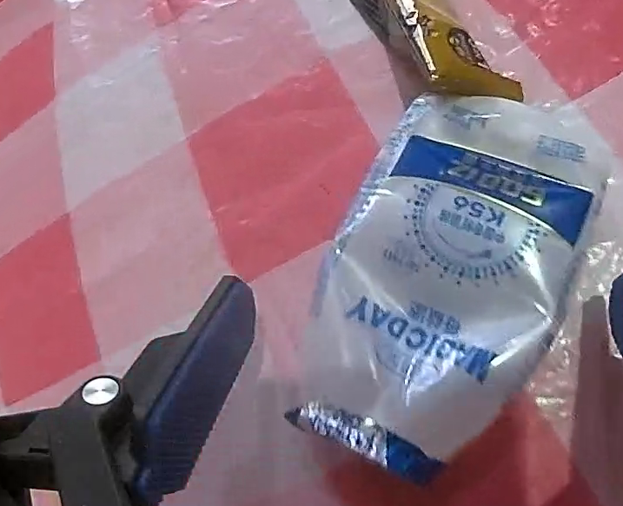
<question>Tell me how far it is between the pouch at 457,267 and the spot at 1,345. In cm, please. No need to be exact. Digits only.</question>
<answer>17</answer>
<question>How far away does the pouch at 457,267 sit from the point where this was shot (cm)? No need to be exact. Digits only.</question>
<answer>12</answer>
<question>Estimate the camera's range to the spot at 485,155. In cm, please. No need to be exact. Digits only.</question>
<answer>12</answer>
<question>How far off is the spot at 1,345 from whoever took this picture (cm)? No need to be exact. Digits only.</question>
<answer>18</answer>
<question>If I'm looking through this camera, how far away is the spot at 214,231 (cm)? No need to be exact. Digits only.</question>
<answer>16</answer>
